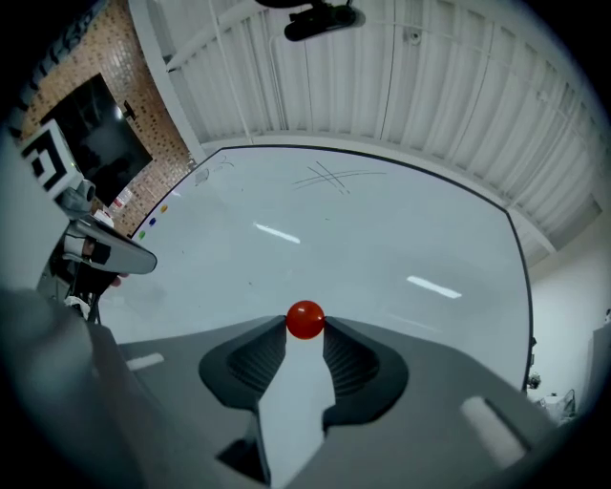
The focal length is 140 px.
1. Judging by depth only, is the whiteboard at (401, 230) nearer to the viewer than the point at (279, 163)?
Yes.
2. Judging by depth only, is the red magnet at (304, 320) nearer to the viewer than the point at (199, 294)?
Yes.
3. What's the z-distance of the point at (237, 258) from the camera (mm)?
About 298 millimeters.
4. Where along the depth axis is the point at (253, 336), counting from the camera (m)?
About 0.07 meters.
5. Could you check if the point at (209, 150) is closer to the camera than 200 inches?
Yes.
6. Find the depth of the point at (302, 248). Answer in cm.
About 29 centimeters.
